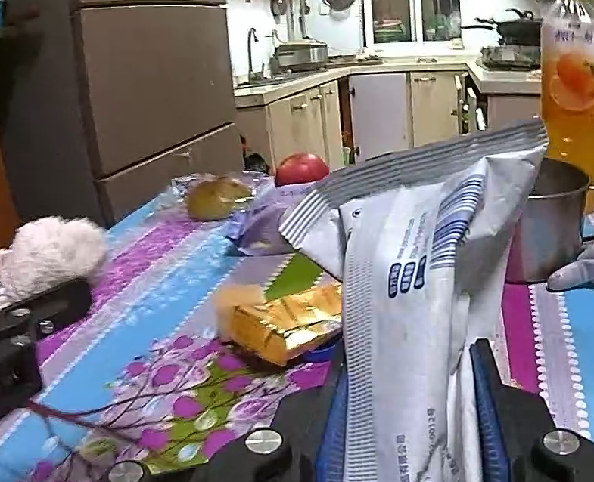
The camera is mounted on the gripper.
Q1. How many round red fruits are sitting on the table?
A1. One

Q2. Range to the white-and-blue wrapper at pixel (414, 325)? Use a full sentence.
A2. Measured from the camera, the white-and-blue wrapper at pixel (414, 325) is 3.7 inches away.

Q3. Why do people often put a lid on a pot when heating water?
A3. A lid traps heat, so the water boils faster.

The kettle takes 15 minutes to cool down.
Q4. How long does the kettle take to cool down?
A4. 15 minutes

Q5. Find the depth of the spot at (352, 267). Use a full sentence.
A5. By my estimate, the spot at (352, 267) is 4.5 inches from the camera.

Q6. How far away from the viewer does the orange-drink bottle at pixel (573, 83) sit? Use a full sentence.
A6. The distance from the camera to the orange-drink bottle at pixel (573, 83) is 17.0 inches.

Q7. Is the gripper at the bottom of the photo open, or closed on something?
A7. Closed on something

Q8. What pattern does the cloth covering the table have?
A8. Colorful stripes with flowers and dots

